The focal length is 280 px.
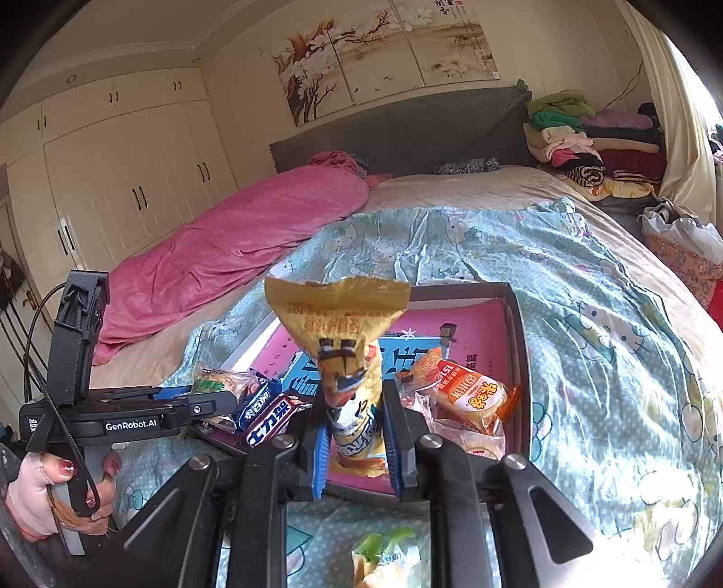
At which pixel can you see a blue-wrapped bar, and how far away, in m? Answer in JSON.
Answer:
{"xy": [257, 402], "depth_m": 0.235}

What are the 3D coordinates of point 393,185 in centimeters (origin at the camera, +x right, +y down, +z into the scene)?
(20.4, -77.2, 149.5)

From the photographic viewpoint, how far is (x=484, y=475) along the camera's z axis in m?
0.07

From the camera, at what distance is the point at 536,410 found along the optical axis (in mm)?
169

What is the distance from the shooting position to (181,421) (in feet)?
0.47

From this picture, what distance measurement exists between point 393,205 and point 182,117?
266.1 centimetres

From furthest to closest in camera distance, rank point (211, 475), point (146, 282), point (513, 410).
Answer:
point (146, 282) > point (513, 410) > point (211, 475)

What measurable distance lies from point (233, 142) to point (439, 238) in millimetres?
2903

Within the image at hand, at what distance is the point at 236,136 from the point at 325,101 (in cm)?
109.6

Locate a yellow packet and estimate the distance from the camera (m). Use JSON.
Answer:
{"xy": [343, 343], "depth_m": 0.080}

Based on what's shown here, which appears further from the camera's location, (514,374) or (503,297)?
(503,297)

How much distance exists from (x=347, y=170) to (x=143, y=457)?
1.09 metres

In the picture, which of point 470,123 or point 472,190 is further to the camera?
point 470,123

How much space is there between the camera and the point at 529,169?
1.17 metres

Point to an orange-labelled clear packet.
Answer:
[470, 398]

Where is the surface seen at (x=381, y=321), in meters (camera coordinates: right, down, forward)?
(0.007, 0.002, 0.083)

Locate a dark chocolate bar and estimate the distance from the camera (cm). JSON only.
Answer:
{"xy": [270, 423], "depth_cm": 21.5}

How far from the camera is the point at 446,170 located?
1532mm

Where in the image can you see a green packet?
[384,556]

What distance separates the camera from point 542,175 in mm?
964

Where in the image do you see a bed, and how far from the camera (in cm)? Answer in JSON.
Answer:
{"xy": [519, 194], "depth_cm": 73.2}

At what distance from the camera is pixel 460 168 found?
145.7cm

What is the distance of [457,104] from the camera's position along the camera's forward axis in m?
1.39
